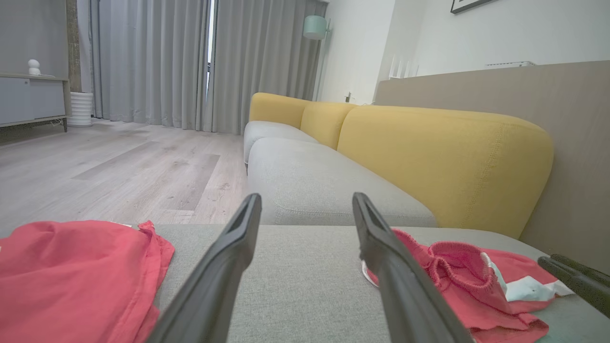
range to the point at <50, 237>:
8.2 inches
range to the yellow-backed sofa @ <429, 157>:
33.8 inches
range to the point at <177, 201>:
48.0 inches
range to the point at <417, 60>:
70.5 inches
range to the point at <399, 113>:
44.1 inches
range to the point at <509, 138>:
25.8 inches
